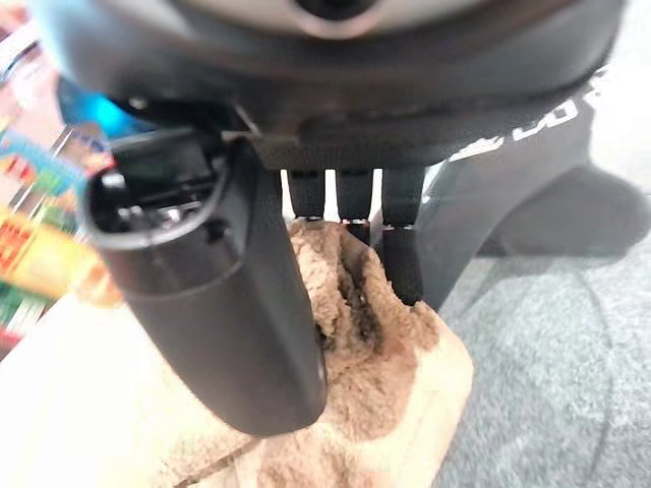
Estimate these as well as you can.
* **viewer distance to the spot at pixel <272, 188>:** 2.5 inches
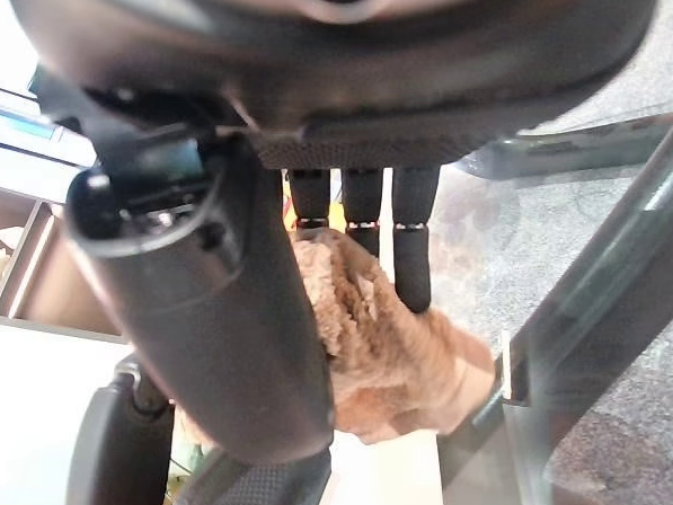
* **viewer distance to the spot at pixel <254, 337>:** 2.4 inches
